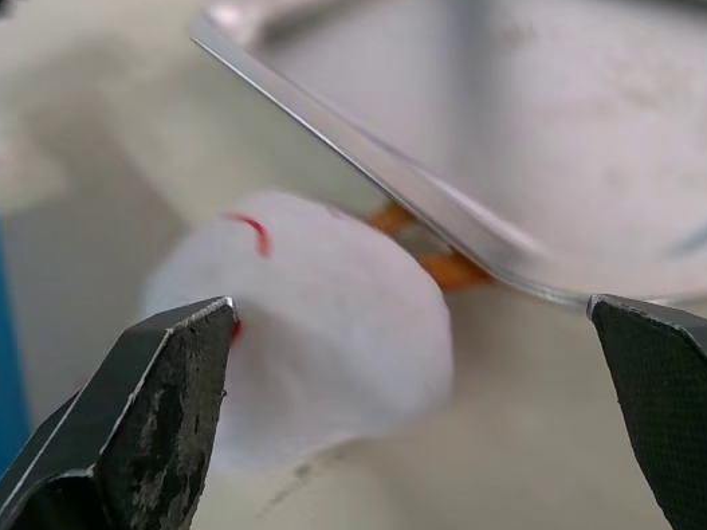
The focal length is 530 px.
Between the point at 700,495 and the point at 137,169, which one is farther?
the point at 137,169

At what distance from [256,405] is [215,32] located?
0.773 ft

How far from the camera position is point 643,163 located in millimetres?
165

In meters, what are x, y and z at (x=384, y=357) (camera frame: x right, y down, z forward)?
(0.006, 0.017, 0.098)

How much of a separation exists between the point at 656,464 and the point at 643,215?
0.092 m

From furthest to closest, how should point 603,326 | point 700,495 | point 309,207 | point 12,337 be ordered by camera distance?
point 12,337 > point 309,207 > point 603,326 > point 700,495

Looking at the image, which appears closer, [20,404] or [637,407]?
[637,407]

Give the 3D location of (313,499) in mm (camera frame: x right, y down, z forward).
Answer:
(-9, 54, 121)

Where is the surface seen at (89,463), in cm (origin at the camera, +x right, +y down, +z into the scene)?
(-2.8, 2.1, 5.5)

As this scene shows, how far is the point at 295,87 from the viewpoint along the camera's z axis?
21.8 cm

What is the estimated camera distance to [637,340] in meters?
0.084

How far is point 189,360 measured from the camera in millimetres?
78

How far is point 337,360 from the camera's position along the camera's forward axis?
99mm

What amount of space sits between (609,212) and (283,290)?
4.03 inches

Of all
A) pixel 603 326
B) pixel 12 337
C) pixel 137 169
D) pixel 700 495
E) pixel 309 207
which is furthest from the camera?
pixel 137 169

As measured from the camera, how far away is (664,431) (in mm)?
75

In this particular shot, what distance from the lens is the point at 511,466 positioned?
11.0 centimetres

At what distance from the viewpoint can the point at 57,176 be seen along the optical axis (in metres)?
0.253

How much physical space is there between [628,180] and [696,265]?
4.0cm

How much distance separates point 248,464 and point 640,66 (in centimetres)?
20.1

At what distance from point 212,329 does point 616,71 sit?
18.9cm

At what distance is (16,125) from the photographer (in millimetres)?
309
